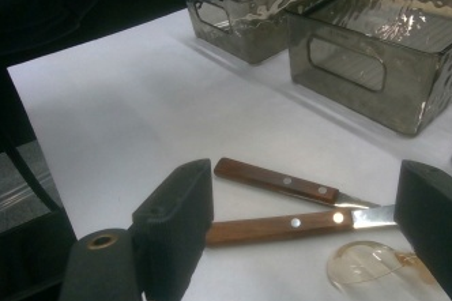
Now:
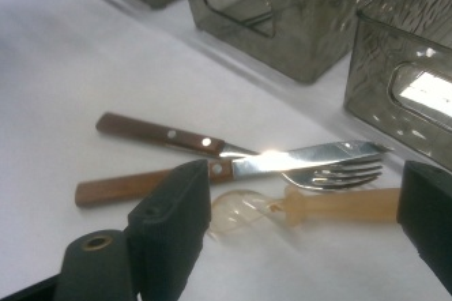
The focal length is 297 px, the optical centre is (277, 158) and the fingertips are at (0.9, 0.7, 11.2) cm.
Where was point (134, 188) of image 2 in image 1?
[257, 232]
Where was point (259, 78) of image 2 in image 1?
[360, 129]
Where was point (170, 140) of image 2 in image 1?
[285, 187]
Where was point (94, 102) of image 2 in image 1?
[208, 148]
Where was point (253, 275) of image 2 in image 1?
out of view
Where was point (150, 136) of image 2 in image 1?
[265, 182]
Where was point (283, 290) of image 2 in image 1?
out of view
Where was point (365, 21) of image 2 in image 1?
out of view
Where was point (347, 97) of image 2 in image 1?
out of view
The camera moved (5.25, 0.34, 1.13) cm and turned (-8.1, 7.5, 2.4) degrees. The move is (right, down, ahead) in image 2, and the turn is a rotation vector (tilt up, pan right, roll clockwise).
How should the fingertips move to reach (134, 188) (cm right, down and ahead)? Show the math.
Same point in image 1: (257, 232)
Lens distortion: small
Corrected for the turn = (257, 232) rotated by (8.1, -7.5, -2.4) degrees = (221, 191)
Parallax in x = 221 - 134 = 87 px
Pixels from centre = 221 - 277 = -56 px
Depth = (focal length * move right - pixels from centre * move ahead) / parallax = (297 * 5.25 - (-56) * 1.13) / 87 = (1559.25 - (-63.28)) / 87 = 1622.53 / 87 = 18.6 cm
Right of the camera = (x - centre x) * depth / focal length = (134 - 277) * 18.6 / 297 = -9.0 cm
Down from the camera = (y - centre y) * depth / focal length = (188 - 158) * 18.6 / 297 = 1.9 cm
From the fingertips = (right, down, depth) - fingertips = (-9.0, 1.9, 18.6) - (0.9, 0.7, 11.2) = (-9.9, 1.2, 7.4) cm
Between the fingers? no
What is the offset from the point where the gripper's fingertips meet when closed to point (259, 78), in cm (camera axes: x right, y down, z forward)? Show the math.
Same point in image 1: (360, 129)
Lens distortion: small
Corrected for the turn = (360, 129) rotated by (8.1, -7.5, -2.4) degrees = (319, 84)
Parallax in x = 319 - 259 = 60 px
Pixels from centre = 319 - 277 = 42 px
Depth = (focal length * move right - pixels from centre * move ahead) / parallax = (297 * 5.25 - 42 * 1.13) / 60 = (1559.25 - 47.46) / 60 = 1511.79 / 60 = 25.2 cm
Right of the camera = (x - centre x) * depth / focal length = (259 - 277) * 25.2 / 297 = -1.5 cm
Down from the camera = (y - centre y) * depth / focal length = (78 - 158) * 25.2 / 297 = -6.8 cm
From the fingertips = (right, down, depth) - fingertips = (-1.5, -6.8, 25.2) - (0.9, 0.7, 11.2) = (-2.4, -7.5, 14.0) cm
Between the fingers? no
